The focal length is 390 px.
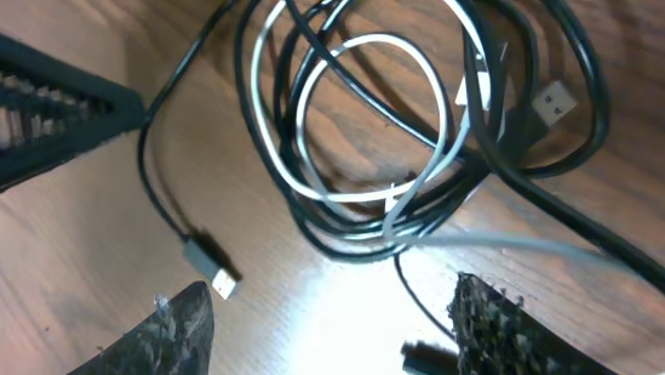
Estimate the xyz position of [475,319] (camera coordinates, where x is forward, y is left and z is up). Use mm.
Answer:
(87, -31, -29)

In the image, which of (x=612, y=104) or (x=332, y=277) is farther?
(x=332, y=277)

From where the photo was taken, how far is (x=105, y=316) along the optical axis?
10.99 inches

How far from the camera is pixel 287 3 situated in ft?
0.593

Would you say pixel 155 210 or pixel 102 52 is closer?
pixel 155 210

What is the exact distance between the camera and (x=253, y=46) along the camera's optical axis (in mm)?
212

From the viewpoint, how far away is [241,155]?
218 millimetres

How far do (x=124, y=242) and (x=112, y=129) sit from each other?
124mm

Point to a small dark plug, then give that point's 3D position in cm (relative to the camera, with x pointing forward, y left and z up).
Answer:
[425,361], at (17.5, -4.1, -7.6)

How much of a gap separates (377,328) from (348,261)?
0.110 ft

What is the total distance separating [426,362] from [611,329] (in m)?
0.072

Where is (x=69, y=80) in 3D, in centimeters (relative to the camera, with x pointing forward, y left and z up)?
(15.5, 10.7, 4.3)

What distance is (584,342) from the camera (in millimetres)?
148

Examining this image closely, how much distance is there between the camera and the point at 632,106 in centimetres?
13.8

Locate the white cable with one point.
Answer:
(371, 39)

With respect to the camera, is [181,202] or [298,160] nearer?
[298,160]

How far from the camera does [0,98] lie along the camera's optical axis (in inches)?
5.52

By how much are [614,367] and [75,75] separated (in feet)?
0.774

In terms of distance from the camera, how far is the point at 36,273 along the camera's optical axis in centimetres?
32.1
